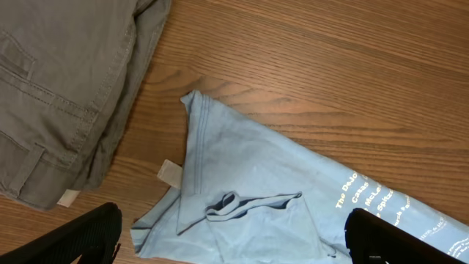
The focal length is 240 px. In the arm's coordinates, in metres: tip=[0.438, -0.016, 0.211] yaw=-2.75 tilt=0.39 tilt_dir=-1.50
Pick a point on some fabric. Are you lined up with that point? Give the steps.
Fabric: pixel (78, 43)
Going straight down, the gripper lands at: (212, 144)
Offset right in the picture ≈ -0.116 m
Offset up in the picture ≈ 0.097 m
Picture right, in the arm's axes = (cos(yaw), sin(yaw)) = (cos(-2.75), sin(-2.75)) = (-0.924, -0.382)
Picture up, in the arm's axes = (-sin(yaw), cos(yaw)) = (0.382, -0.924)
Move = offset right · picture right + offset up · picture up = -0.116 · (-0.924, -0.382) + 0.097 · (0.382, -0.924) = (0.144, -0.045) m
New position = tip + move = (0.438, -0.016) + (0.144, -0.045) = (0.582, -0.061) m
Distance to move = √(0.144² + (-0.045)²) = 0.151 m
Lined up (within 0.02 m)? 0.151 ≥ 0.02, so no
